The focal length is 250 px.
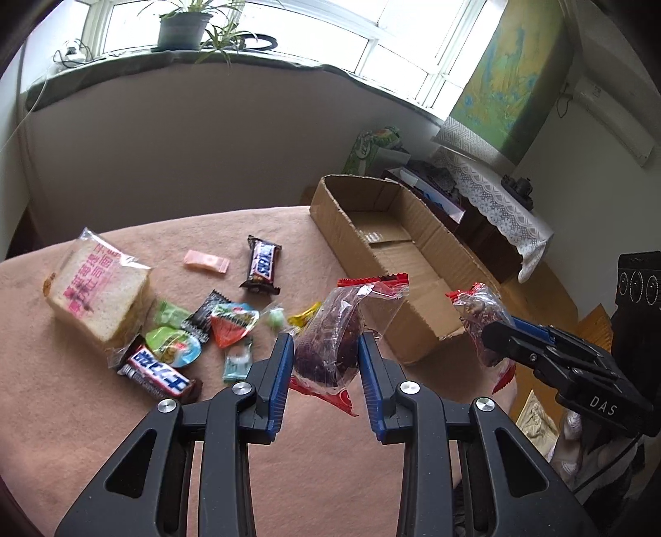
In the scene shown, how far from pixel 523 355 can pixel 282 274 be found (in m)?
0.237

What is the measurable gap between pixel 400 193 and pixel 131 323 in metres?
0.416

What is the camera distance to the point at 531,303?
100.6 centimetres

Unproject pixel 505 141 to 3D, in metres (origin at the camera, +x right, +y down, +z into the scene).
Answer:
(1.234, -0.920, 1.237)

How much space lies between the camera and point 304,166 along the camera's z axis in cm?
82.7

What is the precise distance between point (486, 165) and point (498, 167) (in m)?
0.255

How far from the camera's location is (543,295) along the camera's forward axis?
115.7 centimetres

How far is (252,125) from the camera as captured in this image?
0.605 meters

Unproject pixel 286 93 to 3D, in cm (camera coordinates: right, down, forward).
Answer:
(-10.8, -50.7, 57.3)

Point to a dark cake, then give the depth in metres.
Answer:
[330, 343], 0.104 metres

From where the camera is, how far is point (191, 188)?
2.153 ft

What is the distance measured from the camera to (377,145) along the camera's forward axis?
780 millimetres

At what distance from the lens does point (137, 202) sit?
0.570 m

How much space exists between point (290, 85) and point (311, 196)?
41.9cm

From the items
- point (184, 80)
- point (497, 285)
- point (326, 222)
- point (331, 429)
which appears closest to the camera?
point (331, 429)

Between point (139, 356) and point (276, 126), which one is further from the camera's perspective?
point (276, 126)

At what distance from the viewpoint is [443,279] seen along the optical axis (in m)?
0.356

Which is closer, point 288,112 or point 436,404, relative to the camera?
point 436,404

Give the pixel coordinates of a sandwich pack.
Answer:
(97, 289)
